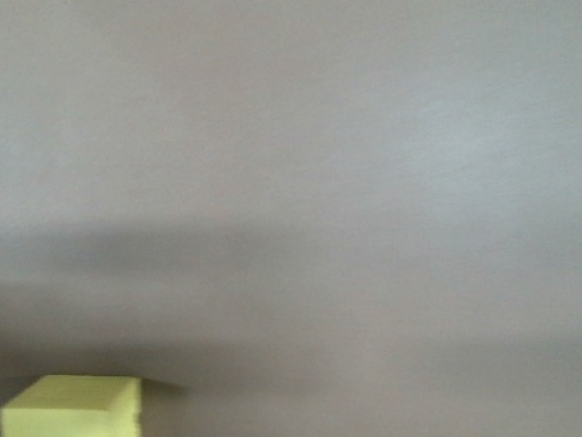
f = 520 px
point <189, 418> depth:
338 mm.
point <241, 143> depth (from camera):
330 mm.
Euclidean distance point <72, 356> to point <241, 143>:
180 mm.
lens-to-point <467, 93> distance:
328 mm.
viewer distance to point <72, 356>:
337 mm.
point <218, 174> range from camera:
331 mm.
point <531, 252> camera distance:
332 mm.
